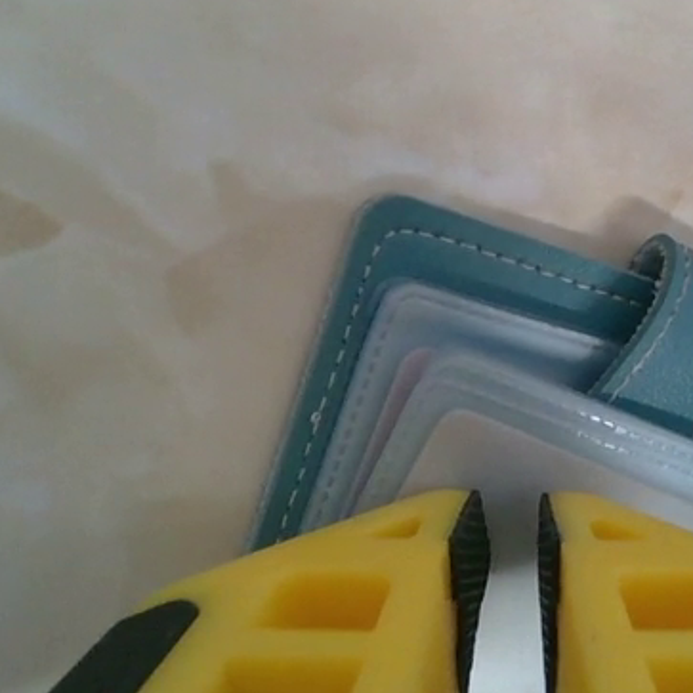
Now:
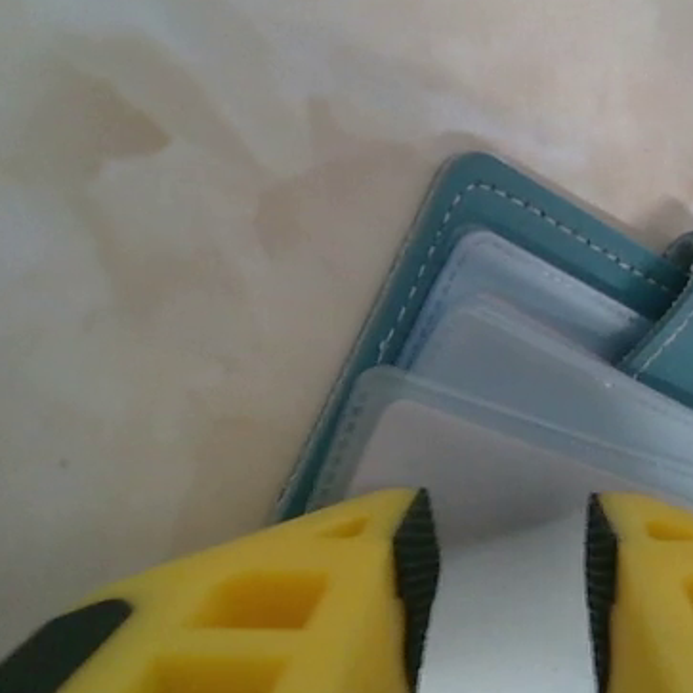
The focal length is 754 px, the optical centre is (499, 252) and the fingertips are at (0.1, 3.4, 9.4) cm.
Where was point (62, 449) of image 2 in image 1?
out of view
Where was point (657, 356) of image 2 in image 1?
[630, 378]
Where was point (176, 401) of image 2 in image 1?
[105, 492]
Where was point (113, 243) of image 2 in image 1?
[12, 341]
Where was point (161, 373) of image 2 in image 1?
[84, 466]
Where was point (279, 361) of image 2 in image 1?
[212, 440]
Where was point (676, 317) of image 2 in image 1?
[647, 336]
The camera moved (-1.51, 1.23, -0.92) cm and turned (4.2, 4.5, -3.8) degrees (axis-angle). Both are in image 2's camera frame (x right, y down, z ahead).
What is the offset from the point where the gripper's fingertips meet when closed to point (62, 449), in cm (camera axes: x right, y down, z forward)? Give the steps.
Same point in image 1: out of view, so can't triangulate
Depth ≈ 8.2 cm
Right of the camera = (x - centre x) * depth / focal length = (62 - 499) * 8.2 / 754 = -4.8 cm
Down from the camera = (y - centre y) * depth / focal length = (449 - 252) * 8.2 / 754 = 2.1 cm
Offset = (right, down, depth) - fingertips = (-4.8, 2.1, 8.2) - (0.1, 3.4, 9.4) = (-4.9, -1.3, -1.2) cm
Between the fingers? maybe
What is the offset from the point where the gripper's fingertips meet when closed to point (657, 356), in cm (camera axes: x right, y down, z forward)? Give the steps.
Same point in image 1: (630, 378)
Lens distortion: small
With the camera's turn undone = (630, 378) rotated by (-4.2, -4.5, 3.8) degrees = (561, 441)
Parallax in x = 561 - 657 = -96 px
Pixels from centre = 561 - 499 = 62 px
Depth = (focal length * move right - pixels from centre * move ahead) / parallax = (754 * (-1.51) - 62 * (-0.92)) / (-96) = (-1138.54 - (-57.04)) / (-96) = -1081.5 / (-96) = 11.3 cm
Right of the camera = (x - centre x) * depth / focal length = (657 - 499) * 11.3 / 754 = 2.4 cm
Down from the camera = (y - centre y) * depth / focal length = (356 - 252) * 11.3 / 754 = 1.6 cm
Offset = (right, down, depth) - fingertips = (2.4, 1.6, 11.3) - (0.1, 3.4, 9.4) = (2.3, -1.8, 1.9) cm
Between the fingers? no
